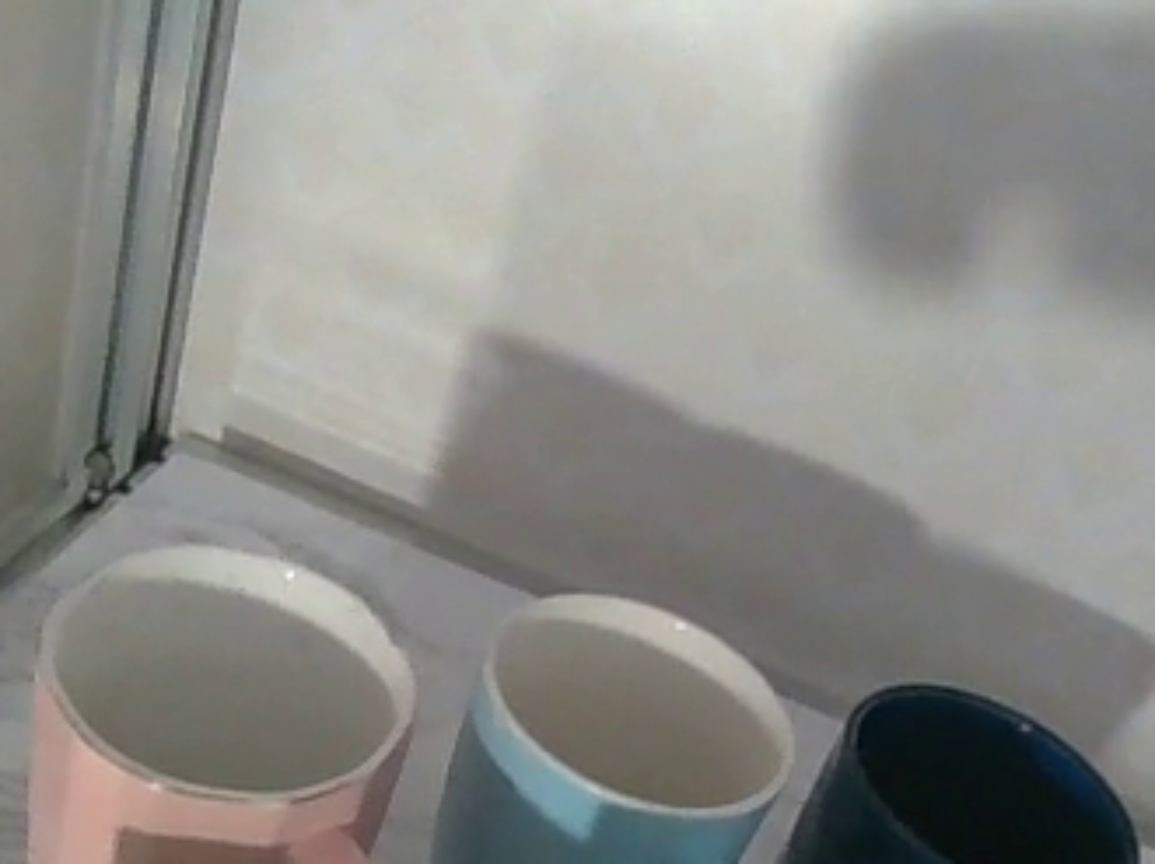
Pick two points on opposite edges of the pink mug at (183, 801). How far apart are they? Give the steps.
Actual span: about 7.5 cm
Opposite edges: (33, 801), (386, 801)
Apparent span = 386 - 33 = 353 px
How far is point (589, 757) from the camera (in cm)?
37.8
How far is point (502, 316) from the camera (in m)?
0.54
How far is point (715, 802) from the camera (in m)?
0.36
